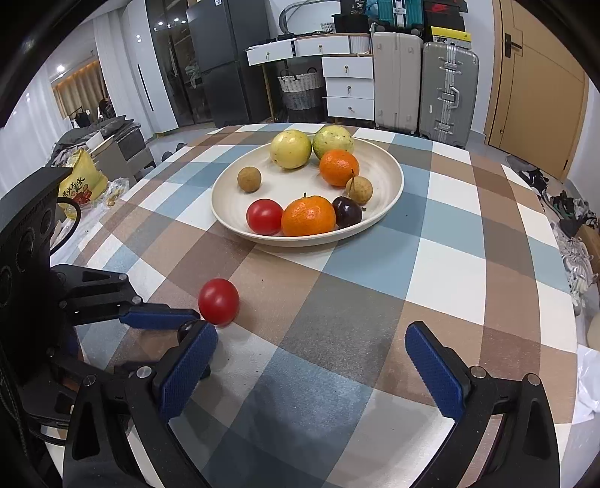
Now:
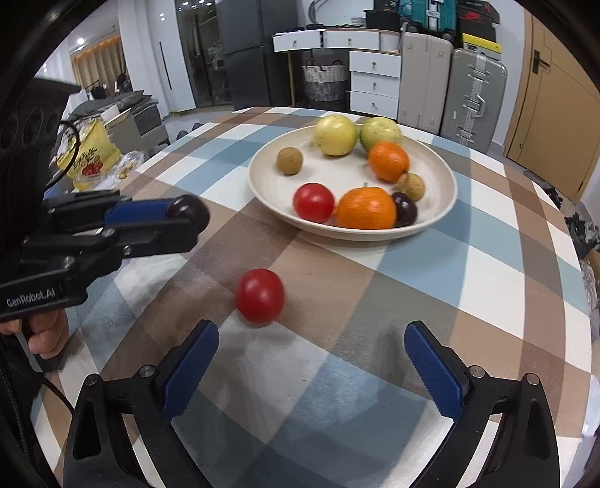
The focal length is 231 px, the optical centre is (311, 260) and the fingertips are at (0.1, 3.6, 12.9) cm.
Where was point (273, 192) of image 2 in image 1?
[235, 210]
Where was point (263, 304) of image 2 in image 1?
[219, 308]
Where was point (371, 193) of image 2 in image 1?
[308, 202]
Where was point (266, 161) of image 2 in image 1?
[229, 182]
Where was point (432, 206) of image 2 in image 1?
[381, 204]
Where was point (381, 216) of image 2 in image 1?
[317, 222]
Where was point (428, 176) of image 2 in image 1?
[380, 176]
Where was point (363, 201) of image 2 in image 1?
[300, 210]
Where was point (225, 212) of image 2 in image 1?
[196, 232]
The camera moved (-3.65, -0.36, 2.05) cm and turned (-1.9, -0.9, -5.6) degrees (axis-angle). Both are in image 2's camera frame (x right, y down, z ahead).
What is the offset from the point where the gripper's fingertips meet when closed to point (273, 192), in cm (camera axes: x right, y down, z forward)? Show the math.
In image 1: (235, 210)
Lens distortion: too large to triangulate
Estimated depth ≈ 21.7 cm
Right of the camera ≈ -3.6 cm
Down from the camera ≈ -6.6 cm
From the fingertips = (right, down, depth) - fingertips = (-3.6, -6.6, 21.7) - (0.1, 3.6, 12.9) = (-3.7, -10.2, 8.8) cm
Would closing now pinch that exact spot? no
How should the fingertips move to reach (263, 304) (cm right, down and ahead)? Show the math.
In image 1: (219, 308)
Lens distortion: too large to triangulate
Estimated depth ≈ 12.7 cm
Right of the camera = (x - centre x) · depth / focal length = (263 - 311) · 12.7 / 231 = -2.6 cm
Down from the camera = (y - centre y) · depth / focal length = (304 - 260) · 12.7 / 231 = 2.4 cm
From the fingertips = (right, down, depth) - fingertips = (-2.6, 2.4, 12.7) - (0.1, 3.6, 12.9) = (-2.7, -1.2, -0.2) cm
Would closing now pinch that exact spot? maybe
